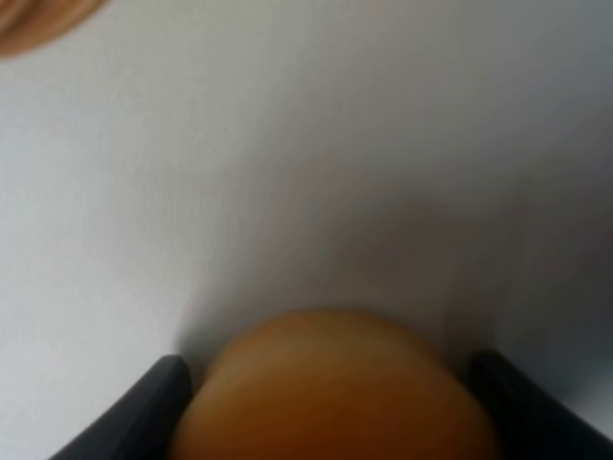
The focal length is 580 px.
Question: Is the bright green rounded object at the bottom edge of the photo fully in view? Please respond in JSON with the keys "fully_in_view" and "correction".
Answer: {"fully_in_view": false, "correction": "The rounded object at the bottom edge is orange, not bright green."}

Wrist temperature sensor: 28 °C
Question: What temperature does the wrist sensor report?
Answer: 28 °C

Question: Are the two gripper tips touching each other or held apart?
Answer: The two gripper tips are held apart.

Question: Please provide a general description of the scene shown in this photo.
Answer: A smooth, rounded orange object appears at the bottom of the view, with a dark gripper tip on either side of it. Behind it is a plain greyish-white surface with soft shadows towards the right. Part of another orange-brown object is visible in the top left corner.

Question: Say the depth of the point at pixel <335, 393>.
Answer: 3.6 inches

